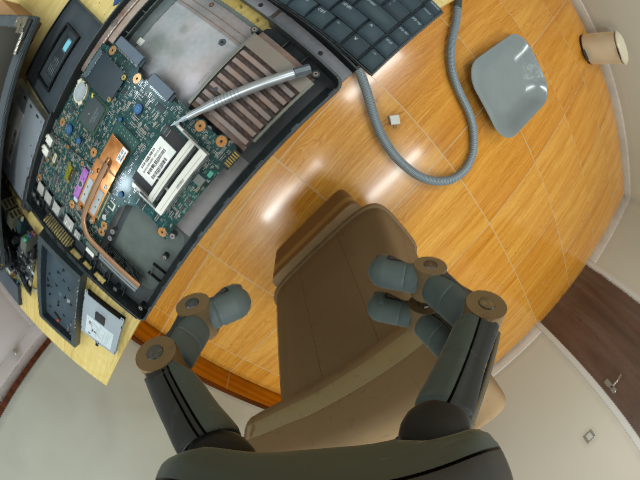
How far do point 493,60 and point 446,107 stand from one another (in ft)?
1.383

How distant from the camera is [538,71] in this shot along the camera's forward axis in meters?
0.736

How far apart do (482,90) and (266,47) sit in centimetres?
117.9

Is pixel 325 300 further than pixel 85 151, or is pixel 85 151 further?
pixel 325 300

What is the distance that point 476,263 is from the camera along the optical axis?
4.014 feet

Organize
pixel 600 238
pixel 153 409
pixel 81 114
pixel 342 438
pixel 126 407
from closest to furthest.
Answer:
pixel 81 114
pixel 342 438
pixel 126 407
pixel 153 409
pixel 600 238

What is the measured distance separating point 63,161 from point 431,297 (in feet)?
1.160

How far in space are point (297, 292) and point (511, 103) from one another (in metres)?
1.354

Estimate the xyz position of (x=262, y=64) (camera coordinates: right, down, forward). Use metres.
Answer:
(-0.047, -0.145, 0.168)

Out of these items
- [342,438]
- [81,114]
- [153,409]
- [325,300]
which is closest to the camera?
[81,114]

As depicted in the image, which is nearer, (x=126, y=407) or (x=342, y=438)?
(x=342, y=438)

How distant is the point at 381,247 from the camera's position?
60.8 centimetres

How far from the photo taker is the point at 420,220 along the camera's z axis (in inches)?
42.53

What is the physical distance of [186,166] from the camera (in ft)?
0.610

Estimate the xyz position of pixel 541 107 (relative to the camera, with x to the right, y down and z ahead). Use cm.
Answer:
(126.8, -75.8, 88.7)

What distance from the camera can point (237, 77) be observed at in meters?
0.168

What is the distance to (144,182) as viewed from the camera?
19.2 cm

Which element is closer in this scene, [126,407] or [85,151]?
[85,151]

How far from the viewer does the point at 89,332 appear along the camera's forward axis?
25.6 centimetres

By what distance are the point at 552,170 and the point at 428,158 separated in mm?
998

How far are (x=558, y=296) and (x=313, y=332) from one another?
2.479m

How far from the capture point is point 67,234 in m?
0.207

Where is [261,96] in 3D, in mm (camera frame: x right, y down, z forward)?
(-48, -117, 178)
